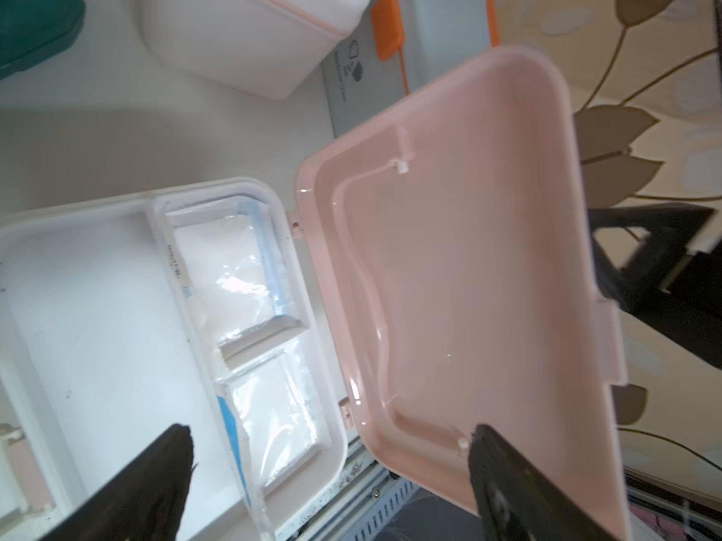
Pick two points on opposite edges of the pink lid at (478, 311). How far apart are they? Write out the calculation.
Real size: about 15.8 cm
Endpoints: (335, 343), (595, 285)
Size in pixels = sqrt((595 - 335)^2 + (343 - 285)^2) = 266 px
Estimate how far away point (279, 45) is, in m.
0.260
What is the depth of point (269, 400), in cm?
22.1
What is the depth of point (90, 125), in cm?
25.5
